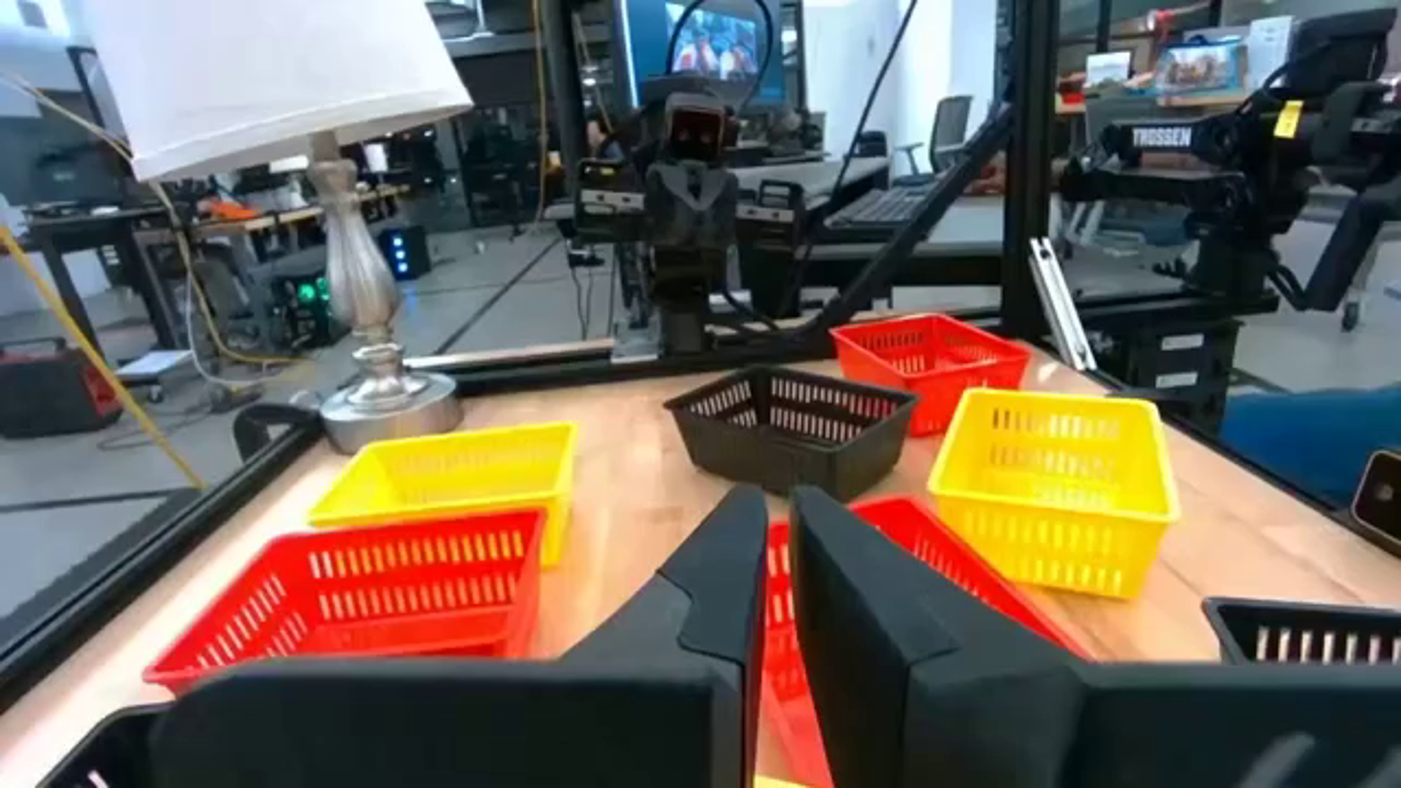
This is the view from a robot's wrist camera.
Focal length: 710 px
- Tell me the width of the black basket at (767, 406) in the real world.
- About 164 mm across.
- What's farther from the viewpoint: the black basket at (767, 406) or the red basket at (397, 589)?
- The black basket is further.
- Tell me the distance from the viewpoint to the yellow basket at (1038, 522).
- 347 mm, roughly.
